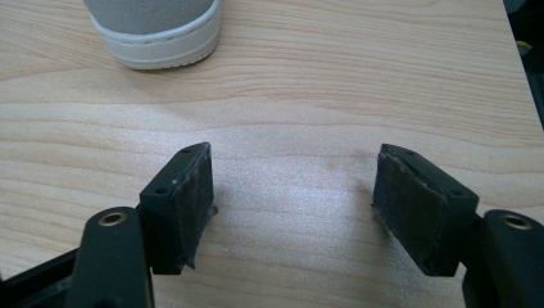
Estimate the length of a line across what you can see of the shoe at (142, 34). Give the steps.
Physical size ≈ 5.2 cm
Opposite edges: (100, 34), (218, 34)
Size in the image = 218 − 100 = 118 px
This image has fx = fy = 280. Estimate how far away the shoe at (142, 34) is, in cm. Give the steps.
Depth = focal length × physical size ÷ size in the image = 280 × 5.2 ÷ 118 = 12.3 cm
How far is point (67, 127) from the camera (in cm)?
12.2
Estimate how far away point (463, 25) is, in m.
0.16
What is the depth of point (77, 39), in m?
0.15
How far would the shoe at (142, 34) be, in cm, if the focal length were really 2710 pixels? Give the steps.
Depth = focal length × physical size ÷ size in the image = 2710 × 5.2 ÷ 118 = 119.4 cm
